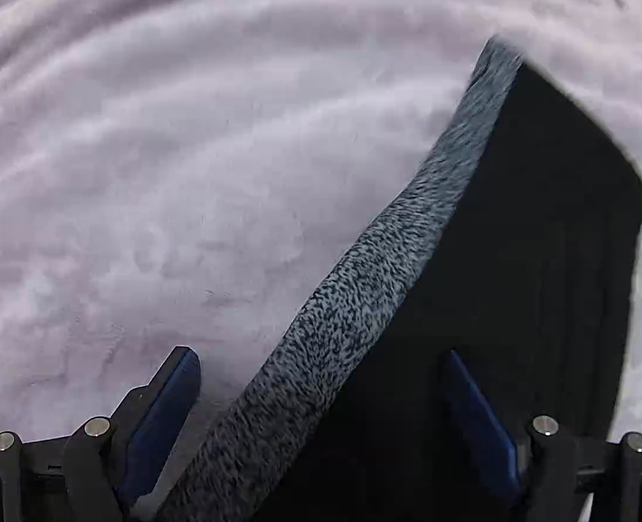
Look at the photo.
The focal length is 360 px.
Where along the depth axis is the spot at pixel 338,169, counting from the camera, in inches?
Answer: 5.9 inches
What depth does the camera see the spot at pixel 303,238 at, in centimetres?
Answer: 13.9 centimetres
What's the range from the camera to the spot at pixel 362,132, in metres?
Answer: 0.156 metres
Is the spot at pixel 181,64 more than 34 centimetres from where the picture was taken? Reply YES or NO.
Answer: NO
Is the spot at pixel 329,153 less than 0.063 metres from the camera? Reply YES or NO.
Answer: NO
